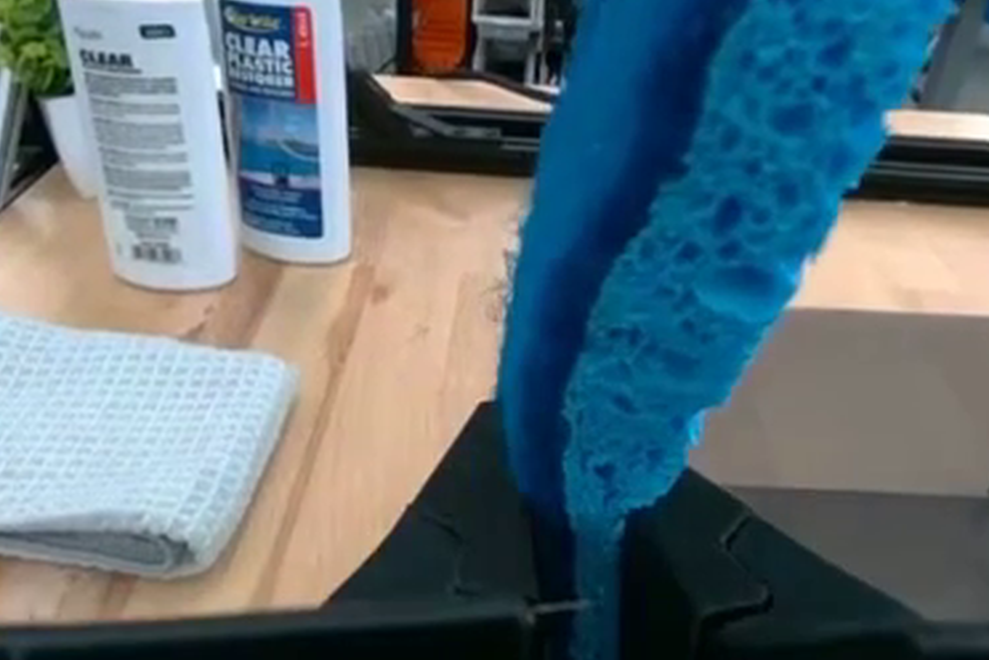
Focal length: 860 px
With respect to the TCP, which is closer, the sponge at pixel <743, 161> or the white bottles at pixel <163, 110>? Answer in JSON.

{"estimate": "sponge"}

